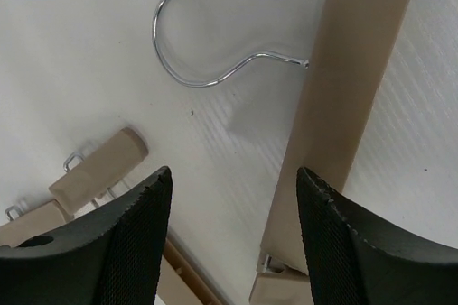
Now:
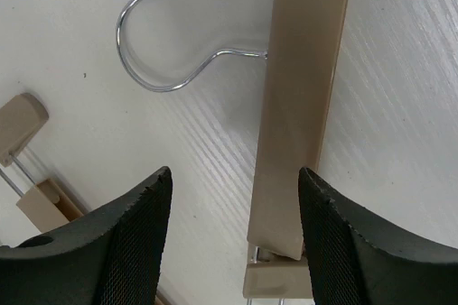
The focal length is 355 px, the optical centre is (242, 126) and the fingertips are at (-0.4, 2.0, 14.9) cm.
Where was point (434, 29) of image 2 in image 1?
out of view
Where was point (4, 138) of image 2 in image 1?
[105, 174]
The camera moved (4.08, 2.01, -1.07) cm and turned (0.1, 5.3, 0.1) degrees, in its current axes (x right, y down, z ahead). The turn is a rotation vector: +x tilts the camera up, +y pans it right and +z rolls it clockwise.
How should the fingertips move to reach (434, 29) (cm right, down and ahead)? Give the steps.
Same point in image 1: out of view, so can't triangulate
Depth by eye ≈ 13.7 cm
Right of the camera = (x - centre x) * depth / focal length = (434 - 242) * 13.7 / 355 = 7.4 cm
Down from the camera = (y - centre y) * depth / focal length = (29 - 126) * 13.7 / 355 = -3.7 cm
Offset = (right, down, depth) - fingertips = (7.4, -3.7, 13.7) - (-0.4, 2.0, 14.9) = (7.8, -5.7, -1.2) cm
Between the fingers? no
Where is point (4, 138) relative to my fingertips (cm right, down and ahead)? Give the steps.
Same point in image 1: (105, 174)
Lens distortion: small
Corrected for the turn = (105, 174) rotated by (-0.1, -5.3, -0.1) degrees = (66, 177)
Shift in x = 66 - 4 = 62 px
Pixels from centre = 66 - 242 = -176 px
Depth = (focal length * move right - pixels from centre * move ahead) / shift = (355 * 4.08 - (-176) * (-1.07)) / 62 = (1448.4 - 188.32) / 62 = 1260.08 / 62 = 20.3 cm
Right of the camera ≈ -13.8 cm
Down from the camera ≈ 0.7 cm
Offset = (right, down, depth) - fingertips = (-13.8, 0.7, 20.3) - (-0.4, 2.0, 14.9) = (-13.4, -1.3, 5.4) cm
Between the fingers? no
